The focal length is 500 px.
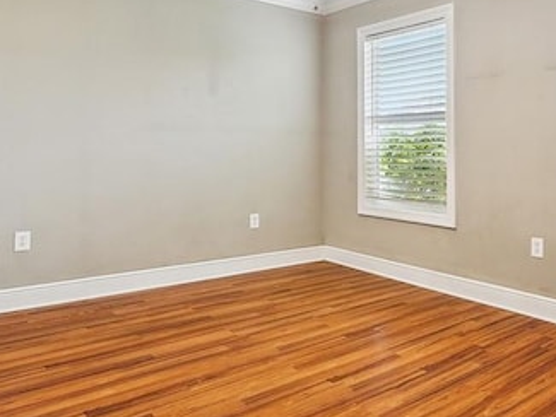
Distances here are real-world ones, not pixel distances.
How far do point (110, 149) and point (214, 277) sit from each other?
1299 millimetres

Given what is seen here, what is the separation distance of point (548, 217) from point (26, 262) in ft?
11.1

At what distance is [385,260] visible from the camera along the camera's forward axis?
13.8ft

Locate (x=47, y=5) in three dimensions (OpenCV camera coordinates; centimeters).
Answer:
(-151, -137, 358)

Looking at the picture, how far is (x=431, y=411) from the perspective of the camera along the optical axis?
2.00m

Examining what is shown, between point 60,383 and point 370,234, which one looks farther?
point 370,234

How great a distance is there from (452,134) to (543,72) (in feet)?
2.67

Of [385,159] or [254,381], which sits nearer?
[254,381]

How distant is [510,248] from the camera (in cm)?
314

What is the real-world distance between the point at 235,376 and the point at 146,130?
220 centimetres

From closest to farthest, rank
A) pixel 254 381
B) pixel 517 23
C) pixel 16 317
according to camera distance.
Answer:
pixel 254 381 → pixel 517 23 → pixel 16 317

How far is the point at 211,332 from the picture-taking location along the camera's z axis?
3074 millimetres

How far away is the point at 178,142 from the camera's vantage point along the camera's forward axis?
13.6 ft

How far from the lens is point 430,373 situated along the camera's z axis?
233 centimetres

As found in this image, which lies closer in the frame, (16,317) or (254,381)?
(254,381)

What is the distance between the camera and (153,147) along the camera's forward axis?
403cm

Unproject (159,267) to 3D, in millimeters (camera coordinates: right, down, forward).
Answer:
(-864, 439, 4129)

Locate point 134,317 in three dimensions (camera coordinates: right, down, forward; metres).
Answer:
(-0.86, 0.67, 3.44)

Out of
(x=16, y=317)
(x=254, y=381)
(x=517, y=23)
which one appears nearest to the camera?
(x=254, y=381)

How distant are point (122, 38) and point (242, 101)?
1.04 m

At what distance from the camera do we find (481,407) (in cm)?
199

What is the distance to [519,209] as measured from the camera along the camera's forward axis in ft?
10.0

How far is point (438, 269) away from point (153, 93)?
2567 mm
